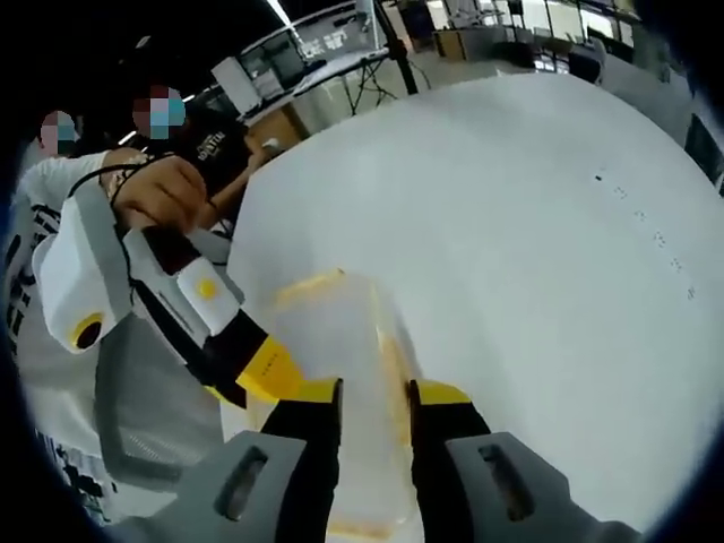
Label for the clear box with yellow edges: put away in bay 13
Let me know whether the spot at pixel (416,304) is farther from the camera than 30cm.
no

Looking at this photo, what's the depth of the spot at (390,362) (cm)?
The spot at (390,362) is at a depth of 19.4cm.

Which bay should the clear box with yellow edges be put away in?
Bay 13

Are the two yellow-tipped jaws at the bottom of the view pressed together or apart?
Apart

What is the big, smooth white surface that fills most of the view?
A tabletop

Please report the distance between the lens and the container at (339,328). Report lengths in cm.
The container at (339,328) is at a depth of 22.8cm.

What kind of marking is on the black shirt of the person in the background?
White lettering

